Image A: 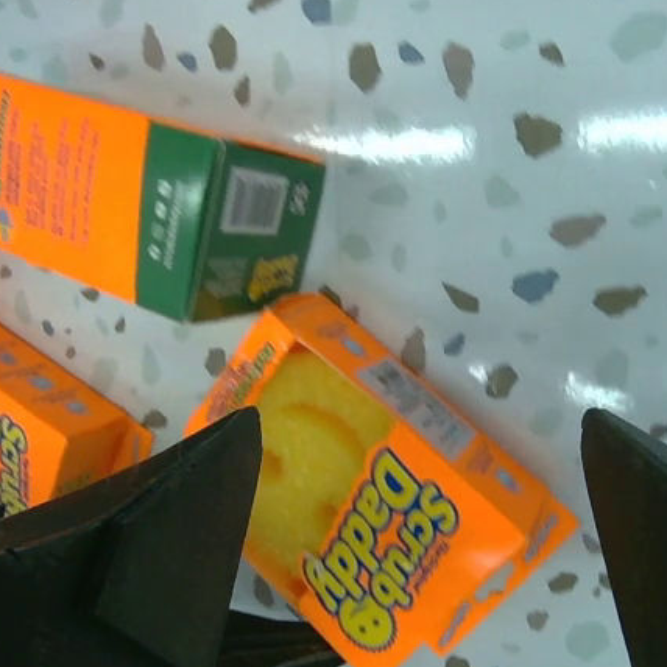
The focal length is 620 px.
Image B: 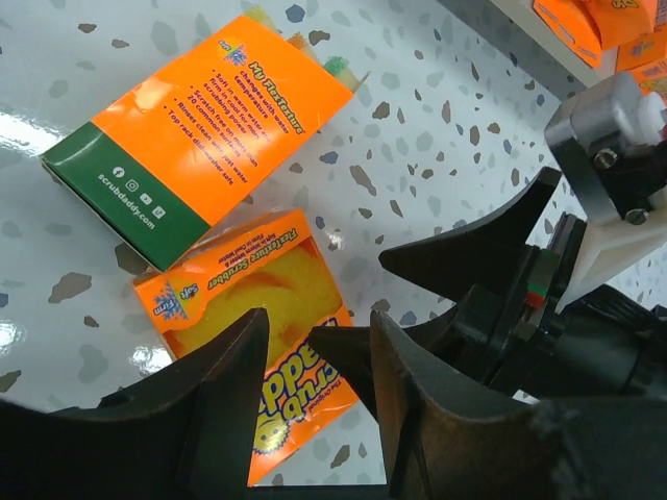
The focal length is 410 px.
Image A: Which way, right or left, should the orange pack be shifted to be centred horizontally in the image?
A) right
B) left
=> B
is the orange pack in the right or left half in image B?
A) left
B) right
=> A
